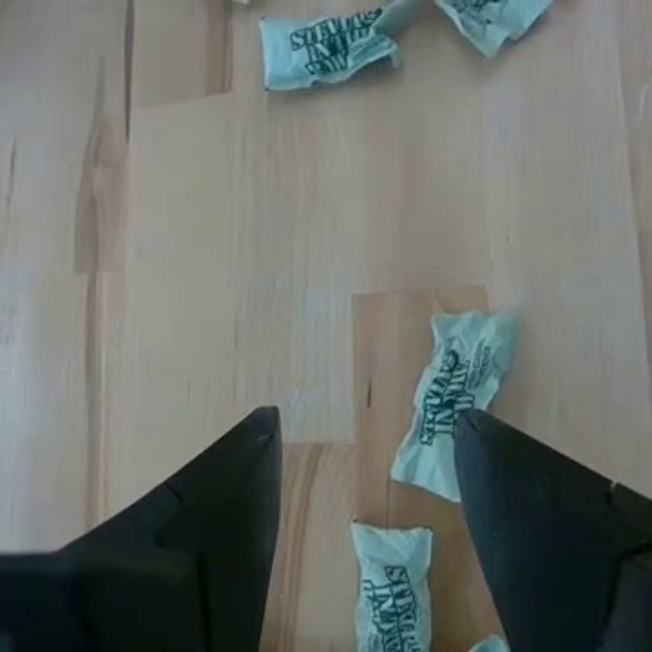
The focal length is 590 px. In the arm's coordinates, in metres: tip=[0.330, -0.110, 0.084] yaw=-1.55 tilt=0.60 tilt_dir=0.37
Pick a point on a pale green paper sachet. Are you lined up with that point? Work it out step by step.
Pale green paper sachet: pixel (393, 551)
Where the gripper would land if it went straight down: (405, 443)
Error right in the picture ≈ -0.004 m
Error up in the picture ≈ -0.031 m
Picture right, in the arm's axes = (cos(yaw), sin(yaw)) = (cos(-1.55), sin(-1.55)) = (0.021, -1.000)
Picture up, in the arm's axes = (-sin(yaw), cos(yaw)) = (1.000, 0.021)
Move = error right * picture right + error up * picture up = -0.004 * (0.021, -1.000) + (-0.031) * (1.000, 0.021) = (-0.031, 0.003) m
New position = tip + move = (0.330, -0.110) + (-0.031, 0.003) = (0.299, -0.107) m
Distance to move = sqrt((-0.031)^2 + 0.003^2) = 0.031 m
Lined up (within 0.02 m)? 0.031 >= 0.02, so no
